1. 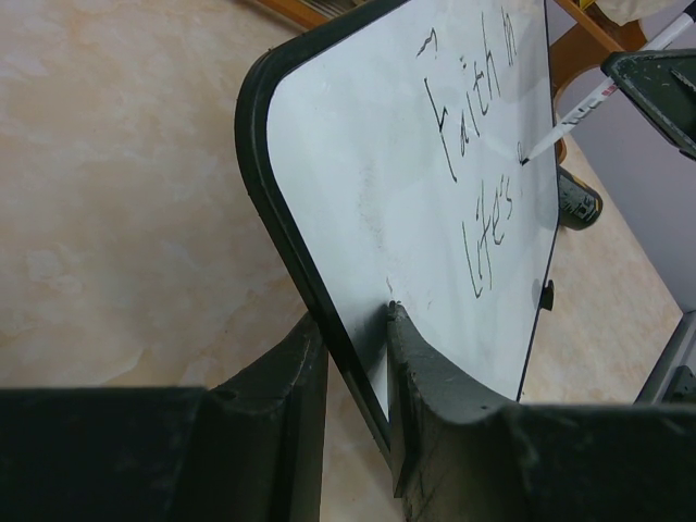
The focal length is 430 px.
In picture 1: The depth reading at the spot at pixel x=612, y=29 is forty-nine centimetres.
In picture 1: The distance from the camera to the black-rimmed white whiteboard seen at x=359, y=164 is thirteen centimetres.
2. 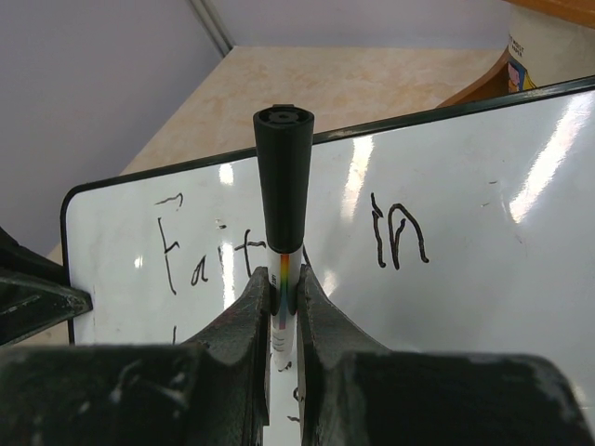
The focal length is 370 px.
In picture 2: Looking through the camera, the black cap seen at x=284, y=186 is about nine centimetres away.
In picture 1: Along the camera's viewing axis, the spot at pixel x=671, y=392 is fifty-two centimetres out.
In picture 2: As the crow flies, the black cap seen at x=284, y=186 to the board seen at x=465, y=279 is twelve centimetres.
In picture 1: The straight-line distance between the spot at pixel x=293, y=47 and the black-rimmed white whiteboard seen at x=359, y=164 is four centimetres.
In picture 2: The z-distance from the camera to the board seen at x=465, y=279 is seventeen centimetres.
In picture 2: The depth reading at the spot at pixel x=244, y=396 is six centimetres.
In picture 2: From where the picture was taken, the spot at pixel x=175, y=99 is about seventy-two centimetres away.
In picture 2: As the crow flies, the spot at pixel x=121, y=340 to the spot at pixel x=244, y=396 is twenty-four centimetres.
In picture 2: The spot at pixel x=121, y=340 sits twenty-six centimetres from the camera.
